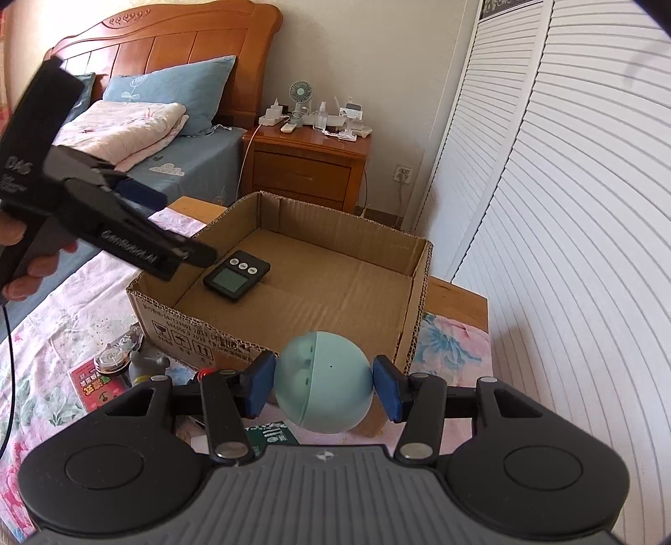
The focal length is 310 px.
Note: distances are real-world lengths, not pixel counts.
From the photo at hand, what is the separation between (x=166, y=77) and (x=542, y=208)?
1.38 m

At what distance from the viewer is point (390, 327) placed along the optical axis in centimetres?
34.4

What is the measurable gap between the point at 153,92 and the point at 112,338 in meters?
1.20

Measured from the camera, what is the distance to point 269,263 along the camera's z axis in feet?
1.32

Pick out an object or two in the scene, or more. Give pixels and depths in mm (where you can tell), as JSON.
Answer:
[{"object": "timer", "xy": [236, 275], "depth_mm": 351}, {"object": "floral bedspread", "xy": [37, 394]}, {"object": "grey figurine", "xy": [146, 364], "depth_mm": 235}, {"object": "pale teal ball", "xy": [323, 382], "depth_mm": 119}]

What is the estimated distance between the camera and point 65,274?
45.2cm

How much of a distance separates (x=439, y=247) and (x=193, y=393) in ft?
3.68

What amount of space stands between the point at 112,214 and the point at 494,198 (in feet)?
2.39

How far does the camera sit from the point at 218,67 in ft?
3.26

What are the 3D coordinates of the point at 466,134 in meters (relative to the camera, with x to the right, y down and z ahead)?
(0.513, -0.552, 0.950)

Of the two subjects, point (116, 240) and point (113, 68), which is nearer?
point (116, 240)

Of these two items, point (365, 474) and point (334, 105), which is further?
point (334, 105)

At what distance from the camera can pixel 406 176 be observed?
146.3 cm

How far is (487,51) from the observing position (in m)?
0.75

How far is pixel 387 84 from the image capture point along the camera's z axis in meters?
1.18

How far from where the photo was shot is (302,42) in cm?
108.8

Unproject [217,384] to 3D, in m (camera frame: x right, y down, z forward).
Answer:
(-0.032, 0.029, 0.086)

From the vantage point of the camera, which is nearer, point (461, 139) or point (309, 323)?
point (309, 323)
